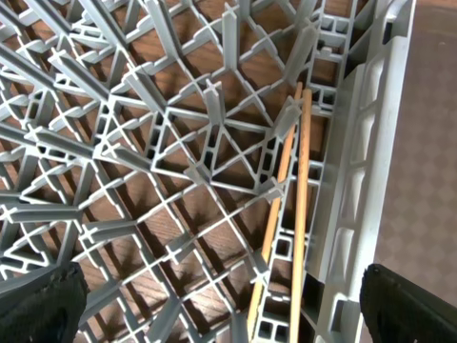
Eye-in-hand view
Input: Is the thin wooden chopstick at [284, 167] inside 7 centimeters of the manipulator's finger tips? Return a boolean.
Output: False
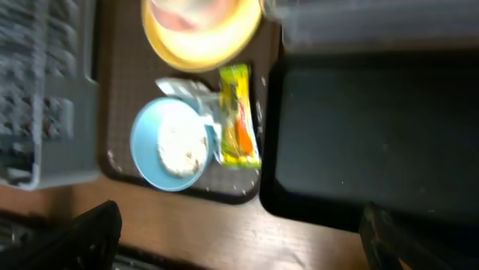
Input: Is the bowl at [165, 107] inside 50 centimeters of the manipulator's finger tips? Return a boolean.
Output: True
